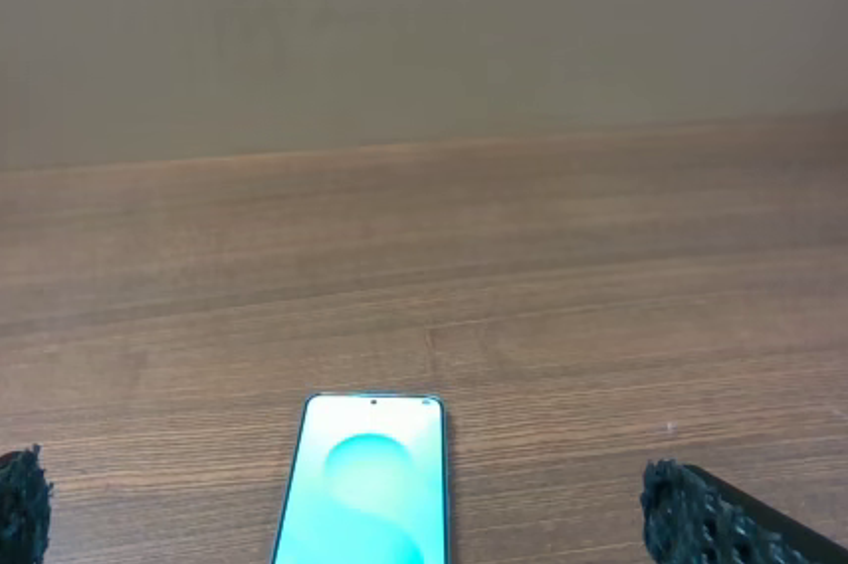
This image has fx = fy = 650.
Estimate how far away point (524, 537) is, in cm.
26.2
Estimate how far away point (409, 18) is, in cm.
55.2
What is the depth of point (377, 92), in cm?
58.3
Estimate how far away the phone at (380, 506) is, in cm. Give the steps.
Real size: about 7.0 cm
Opposite edges: (284, 506), (448, 506)
Size in the image = 448 - 284 = 164 px
Depth = focal length * real size / size in the image = 650 * 7.0 / 164 = 27.7 cm
